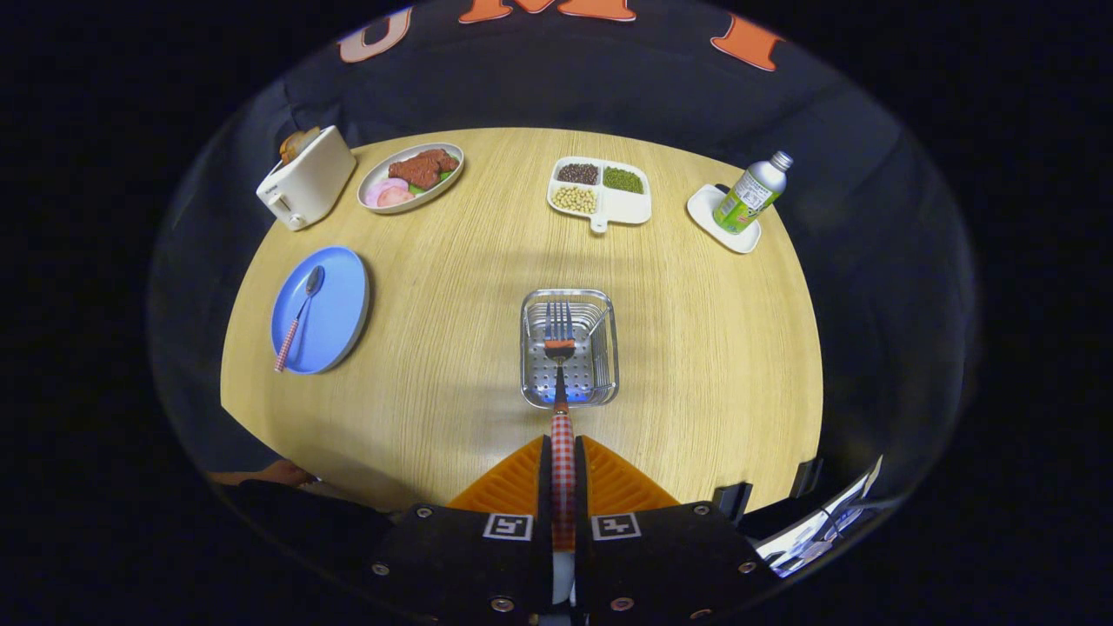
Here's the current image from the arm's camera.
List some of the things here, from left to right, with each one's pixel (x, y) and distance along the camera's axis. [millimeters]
- blue plate: [331, 322]; 300 mm
- brown meat: [423, 172]; 373 mm
- white divided plate: [618, 206]; 376 mm
- white divided plate: [701, 206]; 400 mm
- green bottle: [762, 183]; 267 mm

